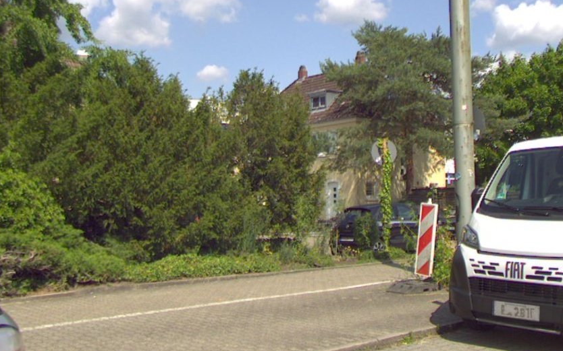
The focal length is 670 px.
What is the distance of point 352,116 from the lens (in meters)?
37.8

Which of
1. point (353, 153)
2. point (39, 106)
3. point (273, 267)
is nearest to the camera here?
point (39, 106)

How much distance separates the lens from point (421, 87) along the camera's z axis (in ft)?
108

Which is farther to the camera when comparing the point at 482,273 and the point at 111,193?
the point at 111,193

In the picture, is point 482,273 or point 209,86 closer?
point 482,273

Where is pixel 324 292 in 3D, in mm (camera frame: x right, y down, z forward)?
(602, 1630, 9655)

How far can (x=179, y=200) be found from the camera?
1298 centimetres

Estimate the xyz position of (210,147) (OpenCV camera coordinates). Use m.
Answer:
(-1.56, -0.60, 14.64)

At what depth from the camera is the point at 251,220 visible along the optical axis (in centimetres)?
1409

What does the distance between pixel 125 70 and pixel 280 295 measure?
6.56m

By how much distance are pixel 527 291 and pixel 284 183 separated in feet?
30.2

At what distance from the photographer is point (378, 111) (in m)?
35.8

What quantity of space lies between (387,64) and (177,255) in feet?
81.6

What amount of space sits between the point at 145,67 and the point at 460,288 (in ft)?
29.5

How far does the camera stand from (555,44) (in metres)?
41.1

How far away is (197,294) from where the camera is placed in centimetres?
943

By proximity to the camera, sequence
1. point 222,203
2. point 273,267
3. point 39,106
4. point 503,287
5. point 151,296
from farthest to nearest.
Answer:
point 222,203, point 273,267, point 39,106, point 151,296, point 503,287

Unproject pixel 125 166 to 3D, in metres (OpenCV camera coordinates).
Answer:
(-2.92, -0.17, 12.36)

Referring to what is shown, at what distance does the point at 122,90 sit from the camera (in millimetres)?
13265

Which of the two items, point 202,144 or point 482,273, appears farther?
point 202,144

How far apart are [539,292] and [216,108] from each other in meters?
10.9

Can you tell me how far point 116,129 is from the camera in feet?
40.9

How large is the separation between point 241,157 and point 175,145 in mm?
2263
